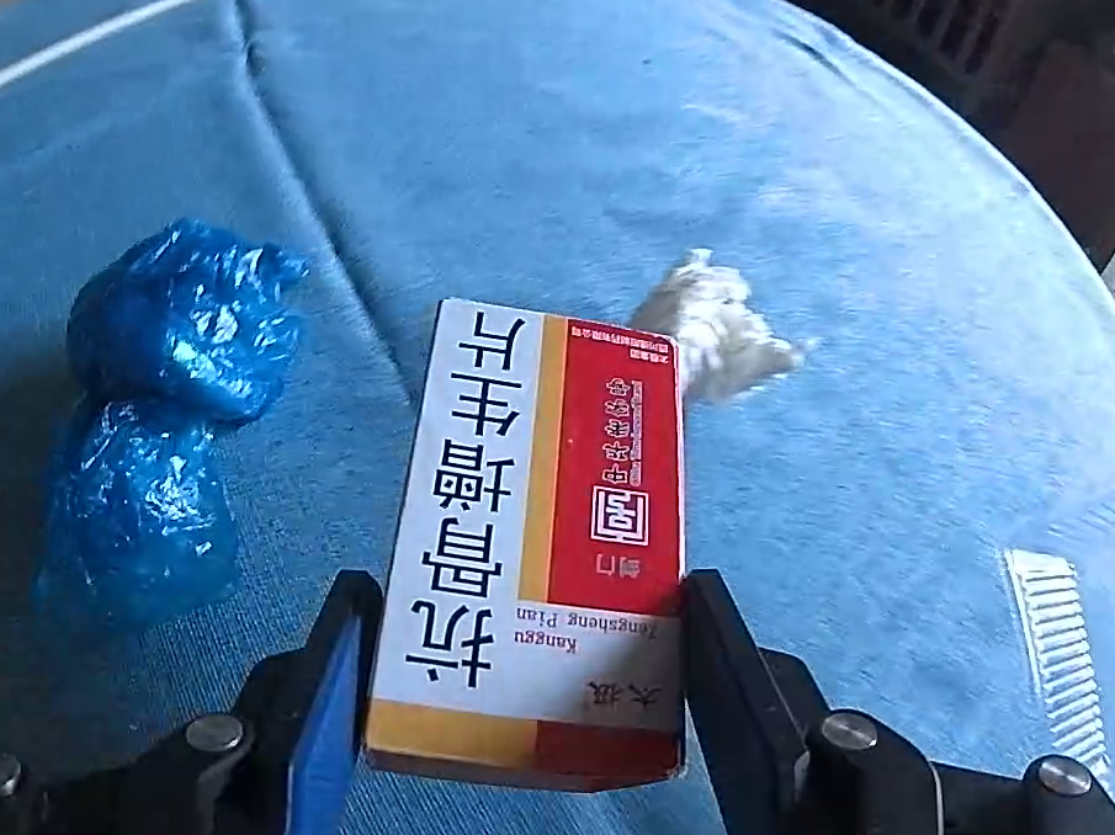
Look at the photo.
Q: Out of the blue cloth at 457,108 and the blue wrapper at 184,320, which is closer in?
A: blue wrapper
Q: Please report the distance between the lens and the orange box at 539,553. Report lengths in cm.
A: 11.4
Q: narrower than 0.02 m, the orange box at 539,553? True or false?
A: false
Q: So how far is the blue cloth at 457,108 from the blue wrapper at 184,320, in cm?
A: 23.1
